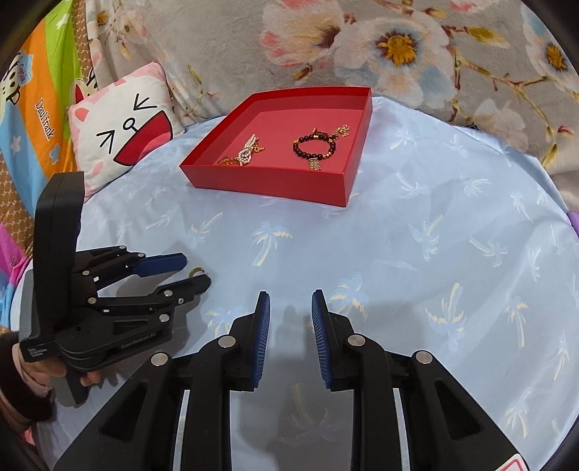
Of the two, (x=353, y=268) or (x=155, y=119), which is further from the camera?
(x=155, y=119)

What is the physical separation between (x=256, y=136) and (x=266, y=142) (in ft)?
0.12

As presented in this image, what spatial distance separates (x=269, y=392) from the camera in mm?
127

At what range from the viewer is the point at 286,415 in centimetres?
11.5

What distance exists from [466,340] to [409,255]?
3.62 inches

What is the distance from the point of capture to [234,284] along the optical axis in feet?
0.64

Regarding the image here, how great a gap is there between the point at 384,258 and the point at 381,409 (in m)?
0.15

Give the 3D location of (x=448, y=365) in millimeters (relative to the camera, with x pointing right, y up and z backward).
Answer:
(112, -87, -112)

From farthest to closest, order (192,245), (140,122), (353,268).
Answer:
(140,122) > (192,245) > (353,268)

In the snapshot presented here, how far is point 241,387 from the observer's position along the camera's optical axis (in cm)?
6.5

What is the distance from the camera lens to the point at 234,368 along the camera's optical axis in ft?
0.22

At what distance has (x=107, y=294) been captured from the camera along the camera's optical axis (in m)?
0.20

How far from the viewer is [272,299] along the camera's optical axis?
17.8 cm

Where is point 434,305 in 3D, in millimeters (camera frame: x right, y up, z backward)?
(112, -48, -144)

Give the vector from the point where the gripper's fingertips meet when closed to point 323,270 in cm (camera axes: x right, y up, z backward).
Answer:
(2.7, 1.3, -6.0)

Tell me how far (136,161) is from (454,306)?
2.304 ft

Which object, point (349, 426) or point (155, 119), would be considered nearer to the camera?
point (349, 426)

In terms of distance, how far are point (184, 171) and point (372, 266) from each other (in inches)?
11.24

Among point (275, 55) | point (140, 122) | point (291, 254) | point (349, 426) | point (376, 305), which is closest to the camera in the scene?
point (349, 426)

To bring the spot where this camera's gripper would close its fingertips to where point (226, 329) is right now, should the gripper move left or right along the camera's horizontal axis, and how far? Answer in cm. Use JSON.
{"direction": "left", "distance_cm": 5.2}

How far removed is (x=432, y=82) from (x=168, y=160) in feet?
1.82

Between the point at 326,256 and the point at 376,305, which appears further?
the point at 326,256

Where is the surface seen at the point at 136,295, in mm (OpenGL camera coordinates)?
(-167, -57, -198)

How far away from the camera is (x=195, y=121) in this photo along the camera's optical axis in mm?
578

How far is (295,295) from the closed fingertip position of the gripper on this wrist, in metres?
0.05

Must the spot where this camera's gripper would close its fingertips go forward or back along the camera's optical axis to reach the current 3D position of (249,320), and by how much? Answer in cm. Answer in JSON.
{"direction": "back", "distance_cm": 3.5}

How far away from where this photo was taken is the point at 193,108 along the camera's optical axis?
0.53 metres
